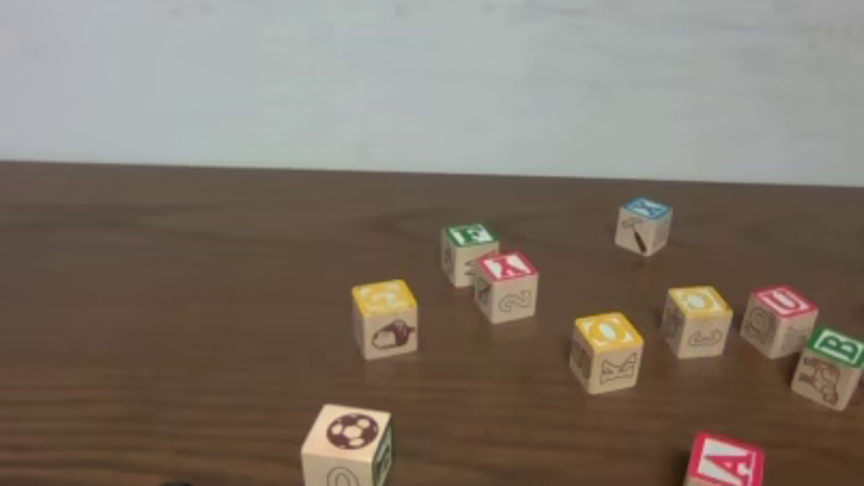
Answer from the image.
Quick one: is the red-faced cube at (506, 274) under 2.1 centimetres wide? No.
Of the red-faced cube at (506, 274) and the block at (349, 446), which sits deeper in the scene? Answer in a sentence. Ranking the red-faced cube at (506, 274) and the block at (349, 446) by depth, the farther comes out as the red-faced cube.
